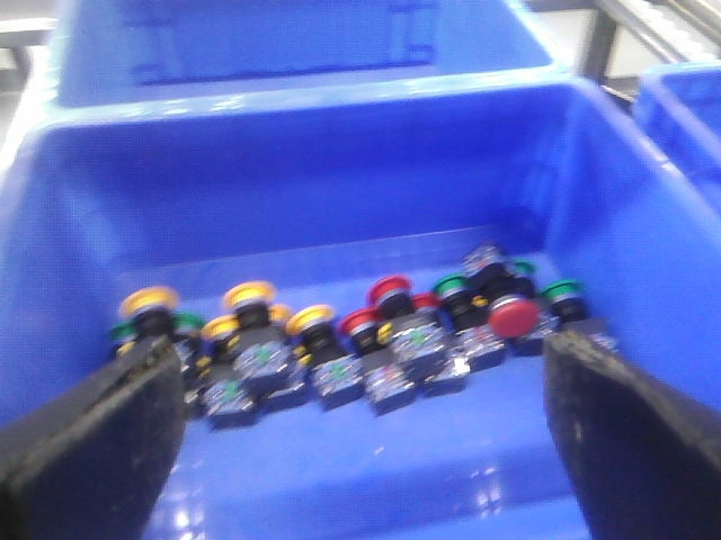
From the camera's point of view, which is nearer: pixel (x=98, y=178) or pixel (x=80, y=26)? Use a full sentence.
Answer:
Out of pixel (x=98, y=178) and pixel (x=80, y=26), closest to the camera is pixel (x=98, y=178).
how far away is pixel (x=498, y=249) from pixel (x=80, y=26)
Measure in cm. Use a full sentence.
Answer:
The Euclidean distance from pixel (x=80, y=26) to pixel (x=498, y=249) measures 42.5 centimeters.
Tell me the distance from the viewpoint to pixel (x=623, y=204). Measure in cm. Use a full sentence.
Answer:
Pixel (x=623, y=204) is at a depth of 40.4 centimeters.
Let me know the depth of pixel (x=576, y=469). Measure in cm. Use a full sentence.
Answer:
In this image, the depth of pixel (x=576, y=469) is roughly 9.4 centimeters.
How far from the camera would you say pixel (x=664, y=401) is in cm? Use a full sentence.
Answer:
Pixel (x=664, y=401) lies at roughly 7.5 centimeters from the camera.
